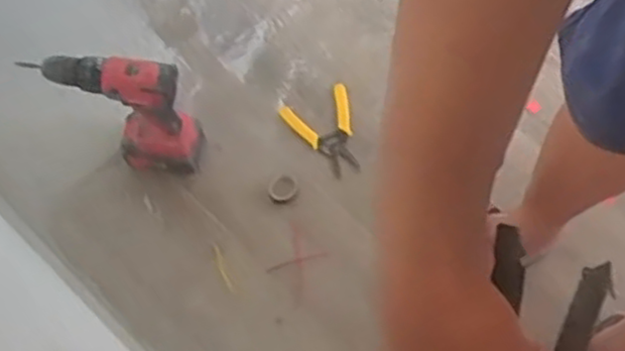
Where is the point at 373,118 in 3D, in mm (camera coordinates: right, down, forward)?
(95, -89, 1161)

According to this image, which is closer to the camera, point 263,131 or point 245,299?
point 245,299

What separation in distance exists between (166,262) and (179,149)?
17.2 cm

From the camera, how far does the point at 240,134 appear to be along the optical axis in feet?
3.920

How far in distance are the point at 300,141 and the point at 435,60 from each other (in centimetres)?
92.0

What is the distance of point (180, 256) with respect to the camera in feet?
3.614

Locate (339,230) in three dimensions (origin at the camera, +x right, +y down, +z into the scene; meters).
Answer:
(0.039, 0.081, 1.085)

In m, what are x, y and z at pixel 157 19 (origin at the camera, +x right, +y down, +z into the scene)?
(-0.261, -0.262, 1.269)

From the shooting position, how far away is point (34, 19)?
4.388 ft

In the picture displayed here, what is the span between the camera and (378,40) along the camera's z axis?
1.167 metres

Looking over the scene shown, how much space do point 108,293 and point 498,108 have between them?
0.896 meters

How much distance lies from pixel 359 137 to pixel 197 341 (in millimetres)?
392

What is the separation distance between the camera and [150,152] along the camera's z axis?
3.667 feet

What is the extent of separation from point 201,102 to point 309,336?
1.367 feet

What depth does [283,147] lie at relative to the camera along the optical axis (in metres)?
1.191

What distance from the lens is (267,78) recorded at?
4.016ft

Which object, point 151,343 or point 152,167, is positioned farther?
point 152,167

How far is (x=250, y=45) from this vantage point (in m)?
1.241

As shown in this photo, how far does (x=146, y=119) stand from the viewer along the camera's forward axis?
1098 mm

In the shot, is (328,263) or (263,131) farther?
(263,131)

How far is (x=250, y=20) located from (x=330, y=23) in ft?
0.449
